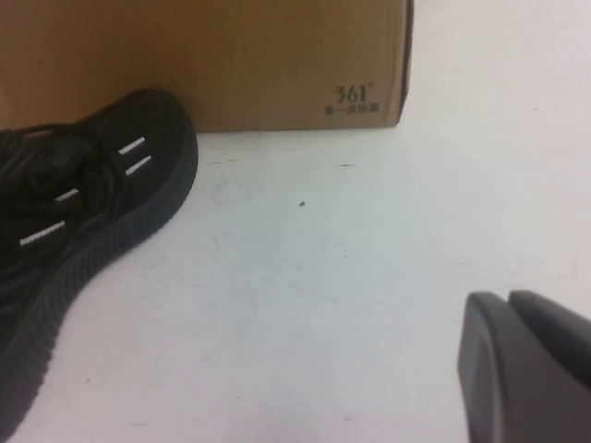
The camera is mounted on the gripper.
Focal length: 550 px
From where this photo was taken, how far away is point (435, 86)?
Options: 43.3 cm | 88.2 cm
43.3 cm
Depth to the shoe at (83, 231), please.
Options: 16.9 cm | 30.7 cm
30.7 cm
Let me know whether point (477, 81) is farther from the camera than 58 cm.
Options: No | Yes
No
What depth would a depth sensor at the camera report for point (22, 365)?
Options: 7.7 cm | 14.1 cm | 25.8 cm
25.8 cm
Who's closer to the camera, point (516, 236) or point (119, 15)?
Options: point (119, 15) | point (516, 236)
point (516, 236)
what's the gap in depth from point (343, 187) to point (486, 19)
Options: 30.0 cm | 16.2 cm
16.2 cm
Compute the norm of the vector from the shoe at (83, 231) to point (516, 236).
Options: 23.6 cm | 50.6 cm
23.6 cm
